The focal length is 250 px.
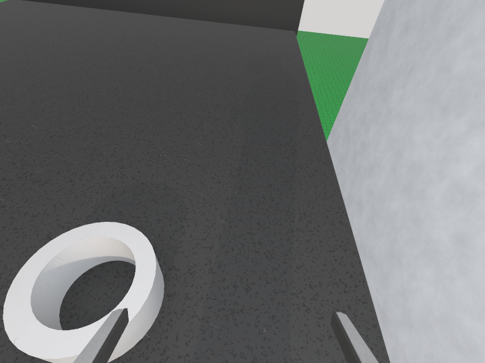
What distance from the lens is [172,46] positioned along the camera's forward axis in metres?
0.71

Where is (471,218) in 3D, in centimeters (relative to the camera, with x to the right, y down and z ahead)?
(42.6, 6.9, 45.6)

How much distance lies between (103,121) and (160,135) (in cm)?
11.0

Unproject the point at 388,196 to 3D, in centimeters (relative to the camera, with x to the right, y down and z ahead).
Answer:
(42.5, 4.2, 71.2)

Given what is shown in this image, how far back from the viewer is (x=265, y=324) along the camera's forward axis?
0.23 metres

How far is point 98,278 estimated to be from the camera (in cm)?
24.8

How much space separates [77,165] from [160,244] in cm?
18.7

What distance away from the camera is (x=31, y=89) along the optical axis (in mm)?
483

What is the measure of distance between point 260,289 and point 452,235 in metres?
0.47

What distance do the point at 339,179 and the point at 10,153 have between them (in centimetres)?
104.9

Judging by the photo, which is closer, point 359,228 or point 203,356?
point 203,356

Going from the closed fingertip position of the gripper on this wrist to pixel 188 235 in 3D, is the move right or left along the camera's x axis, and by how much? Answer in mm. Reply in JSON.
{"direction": "left", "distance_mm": 60}

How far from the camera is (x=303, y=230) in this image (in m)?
0.31

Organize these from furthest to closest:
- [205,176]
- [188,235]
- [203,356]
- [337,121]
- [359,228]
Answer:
[337,121], [359,228], [205,176], [188,235], [203,356]

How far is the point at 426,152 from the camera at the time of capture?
0.58 meters

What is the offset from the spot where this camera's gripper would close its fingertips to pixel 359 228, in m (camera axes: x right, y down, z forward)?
(0.414, 0.115, 0.769)

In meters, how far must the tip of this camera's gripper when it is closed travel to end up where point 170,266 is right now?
0.20

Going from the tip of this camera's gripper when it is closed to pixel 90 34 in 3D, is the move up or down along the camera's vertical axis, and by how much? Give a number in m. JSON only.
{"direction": "up", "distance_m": 0.478}

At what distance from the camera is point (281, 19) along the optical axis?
0.89 m

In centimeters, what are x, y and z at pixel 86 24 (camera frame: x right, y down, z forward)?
(-49.7, -50.2, 77.9)

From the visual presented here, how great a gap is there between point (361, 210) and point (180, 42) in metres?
0.80

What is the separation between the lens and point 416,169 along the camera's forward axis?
612 millimetres

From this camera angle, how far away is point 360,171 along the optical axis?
2.930 feet

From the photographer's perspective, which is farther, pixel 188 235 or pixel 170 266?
pixel 188 235

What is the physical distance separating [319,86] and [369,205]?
6.740ft

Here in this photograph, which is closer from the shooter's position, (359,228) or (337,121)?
(359,228)

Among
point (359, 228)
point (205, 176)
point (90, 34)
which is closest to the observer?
point (205, 176)
